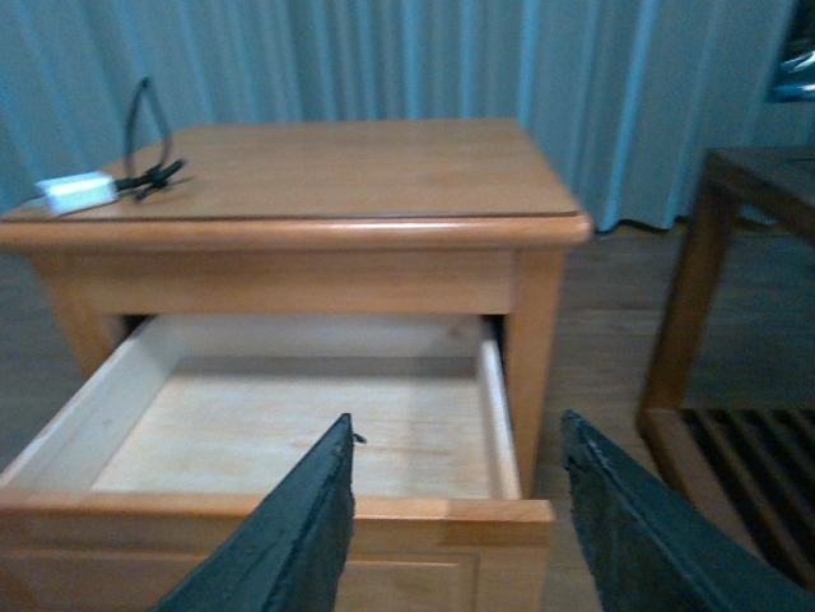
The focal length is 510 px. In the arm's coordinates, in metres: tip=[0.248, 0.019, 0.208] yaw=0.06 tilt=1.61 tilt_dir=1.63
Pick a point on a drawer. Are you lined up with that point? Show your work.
Drawer: pixel (187, 426)
Where the gripper would land, going straight down: below the picture
Offset right in the picture ~ -0.226 m
Offset up in the picture ~ 0.288 m
Picture right, in the arm's axes = (cos(yaw), sin(yaw)) = (cos(0.06), sin(0.06)) = (0.998, 0.060)
Picture up, in the arm's axes = (-sin(yaw), cos(yaw)) = (-0.060, 0.998)
Move = offset right * picture right + offset up * picture up = -0.226 * (0.998, 0.060) + 0.288 * (-0.060, 0.998) = (-0.243, 0.274) m
Target = tip + move = (0.248, 0.019) + (-0.243, 0.274) = (0.005, 0.293) m
Length of the move = sqrt((-0.243)**2 + 0.274**2) = 0.366 m
Lined up (within 0.02 m)? 0.366 >= 0.02, so no
